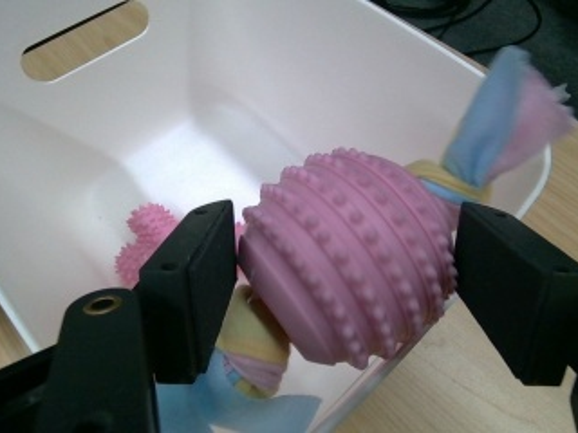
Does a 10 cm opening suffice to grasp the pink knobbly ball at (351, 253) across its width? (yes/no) Yes
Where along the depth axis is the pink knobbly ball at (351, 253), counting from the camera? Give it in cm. 8.4
